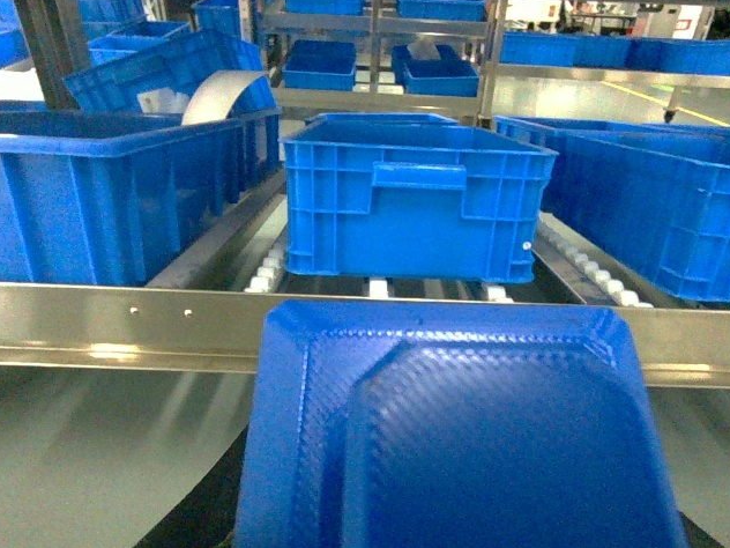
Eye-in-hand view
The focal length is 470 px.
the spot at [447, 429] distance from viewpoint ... 63mm
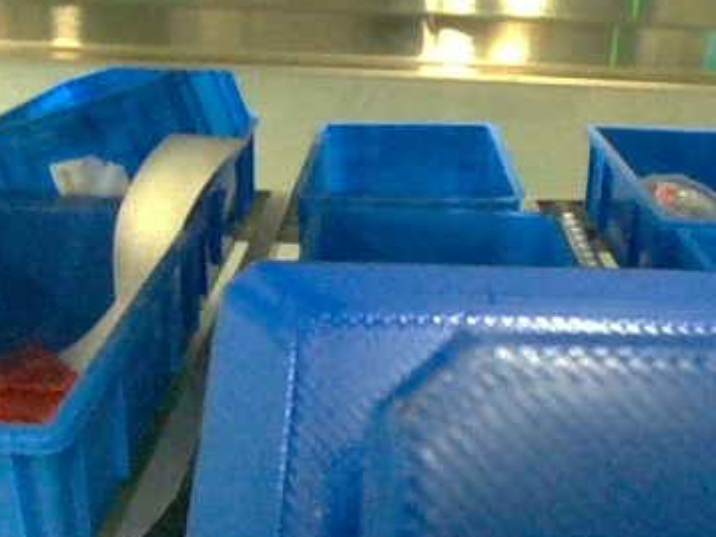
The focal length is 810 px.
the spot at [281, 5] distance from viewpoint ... 385mm
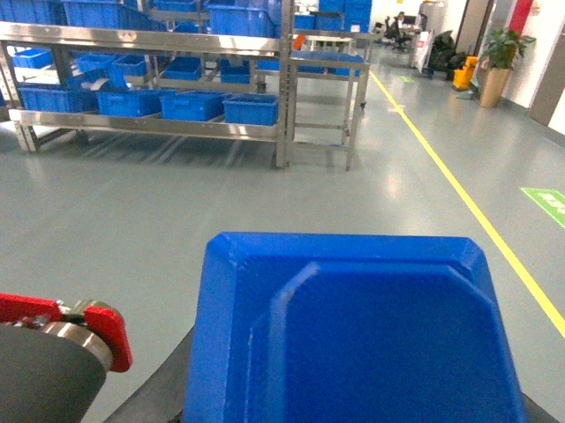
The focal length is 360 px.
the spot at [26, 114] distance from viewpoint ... 2519mm
